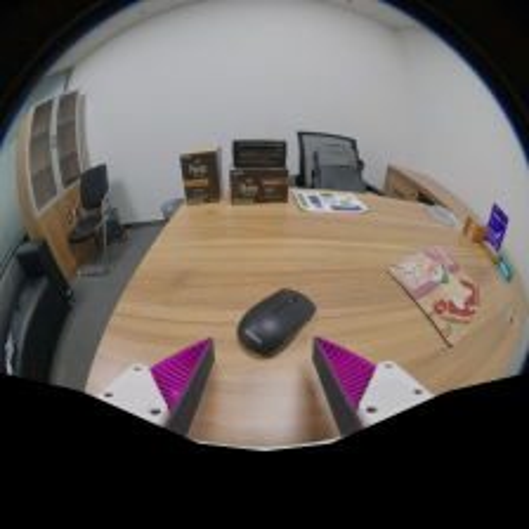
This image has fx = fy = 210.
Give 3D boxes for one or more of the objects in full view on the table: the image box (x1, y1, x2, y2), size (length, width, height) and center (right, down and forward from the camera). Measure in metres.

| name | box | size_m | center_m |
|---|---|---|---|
| black computer mouse | [239, 288, 316, 357] | [0.097, 0.054, 0.030] | [0.015, 0.069, 0.242] |

